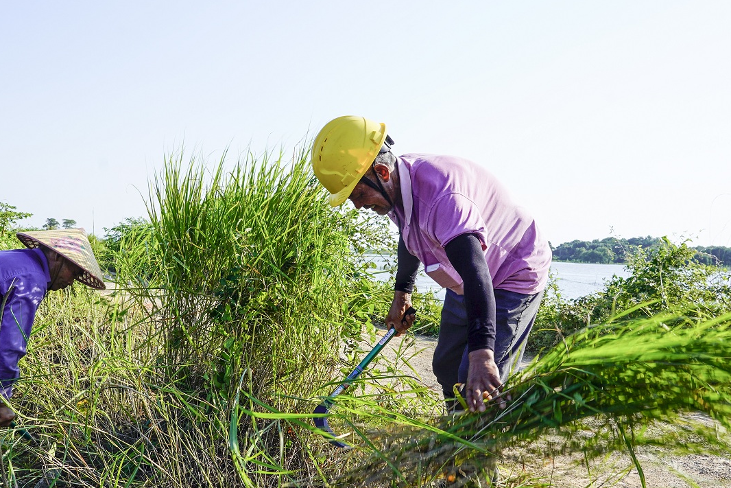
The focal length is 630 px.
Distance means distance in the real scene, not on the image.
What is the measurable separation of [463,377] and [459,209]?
73 cm

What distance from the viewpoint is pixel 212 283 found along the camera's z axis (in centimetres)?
278

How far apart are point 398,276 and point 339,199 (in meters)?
0.73

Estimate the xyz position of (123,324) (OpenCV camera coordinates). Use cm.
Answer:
(-165, 55, 411)

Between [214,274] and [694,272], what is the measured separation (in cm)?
580

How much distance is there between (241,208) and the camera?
2.81 meters

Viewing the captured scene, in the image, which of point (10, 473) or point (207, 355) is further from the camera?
point (207, 355)

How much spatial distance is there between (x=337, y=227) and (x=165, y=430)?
1.24 m

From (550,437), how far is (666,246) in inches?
238

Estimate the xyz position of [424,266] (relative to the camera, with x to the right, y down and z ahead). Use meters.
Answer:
(0.25, 0.10, 2.91)

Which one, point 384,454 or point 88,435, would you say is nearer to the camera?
point 384,454

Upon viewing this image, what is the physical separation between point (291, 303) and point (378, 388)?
1.86 ft

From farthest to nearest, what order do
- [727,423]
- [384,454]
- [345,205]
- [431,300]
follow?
[431,300], [345,205], [384,454], [727,423]

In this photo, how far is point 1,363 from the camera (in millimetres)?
2602

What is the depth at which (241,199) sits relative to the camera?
283 cm

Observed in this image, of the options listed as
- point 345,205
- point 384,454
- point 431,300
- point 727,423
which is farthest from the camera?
point 431,300

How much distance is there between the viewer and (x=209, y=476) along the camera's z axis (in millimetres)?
2470

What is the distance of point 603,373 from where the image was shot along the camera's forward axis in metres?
1.85

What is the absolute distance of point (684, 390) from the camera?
178 cm

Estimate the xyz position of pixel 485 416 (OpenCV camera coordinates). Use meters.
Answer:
(0.37, 0.55, 2.10)

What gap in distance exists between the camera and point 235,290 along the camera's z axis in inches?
109

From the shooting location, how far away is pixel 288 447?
2.71 metres

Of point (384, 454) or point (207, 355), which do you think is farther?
point (207, 355)
